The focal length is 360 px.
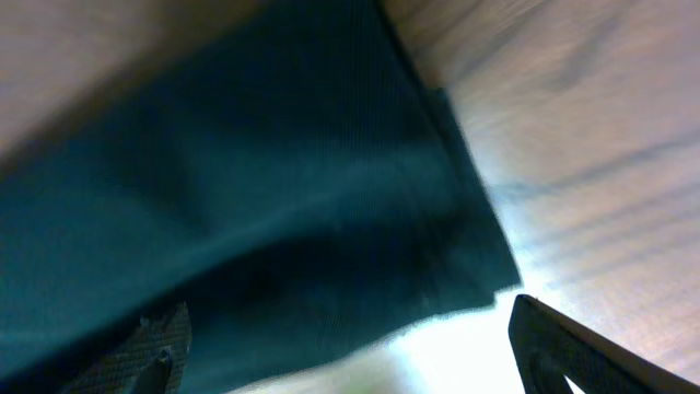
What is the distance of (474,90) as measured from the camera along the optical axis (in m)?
0.107

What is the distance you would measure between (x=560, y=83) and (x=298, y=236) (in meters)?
0.099

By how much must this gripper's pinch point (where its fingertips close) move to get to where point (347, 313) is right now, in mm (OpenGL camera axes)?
(0, -14, -52)

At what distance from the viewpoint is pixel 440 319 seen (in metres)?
0.157

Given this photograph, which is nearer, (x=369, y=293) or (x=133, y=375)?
(x=133, y=375)

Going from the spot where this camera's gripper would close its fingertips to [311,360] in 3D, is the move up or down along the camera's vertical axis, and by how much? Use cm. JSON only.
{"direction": "down", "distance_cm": 3.9}

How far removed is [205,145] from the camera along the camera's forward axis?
0.112m

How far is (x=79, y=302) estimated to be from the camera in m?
0.136

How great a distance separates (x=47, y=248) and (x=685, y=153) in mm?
224

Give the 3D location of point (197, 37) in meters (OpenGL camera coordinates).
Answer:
(-0.041, 0.044, -0.098)

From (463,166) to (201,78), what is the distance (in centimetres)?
8.7

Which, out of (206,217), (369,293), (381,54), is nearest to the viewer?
(381,54)

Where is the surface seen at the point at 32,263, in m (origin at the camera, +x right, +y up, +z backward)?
(-0.114, -0.024, -0.127)

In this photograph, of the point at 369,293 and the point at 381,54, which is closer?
the point at 381,54

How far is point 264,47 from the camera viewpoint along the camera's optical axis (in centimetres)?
9.9

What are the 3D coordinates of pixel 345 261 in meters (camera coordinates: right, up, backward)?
(-0.001, -0.025, -0.137)

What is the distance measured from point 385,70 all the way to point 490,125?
0.127 ft

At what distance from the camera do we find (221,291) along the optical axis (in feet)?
0.464

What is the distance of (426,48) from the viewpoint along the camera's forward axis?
0.101 metres

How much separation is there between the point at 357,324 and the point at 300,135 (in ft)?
0.280

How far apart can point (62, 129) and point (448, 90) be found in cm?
12.1

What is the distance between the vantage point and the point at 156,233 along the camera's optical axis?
4.91 inches

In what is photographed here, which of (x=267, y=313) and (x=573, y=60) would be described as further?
(x=267, y=313)

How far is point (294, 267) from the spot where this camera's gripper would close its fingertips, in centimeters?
4.7

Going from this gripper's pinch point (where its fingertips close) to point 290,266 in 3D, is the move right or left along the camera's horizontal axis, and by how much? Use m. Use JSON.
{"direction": "left", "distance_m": 0.022}

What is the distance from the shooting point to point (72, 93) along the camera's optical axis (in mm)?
105

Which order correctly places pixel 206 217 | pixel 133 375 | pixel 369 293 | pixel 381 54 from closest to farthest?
pixel 133 375 → pixel 381 54 → pixel 206 217 → pixel 369 293
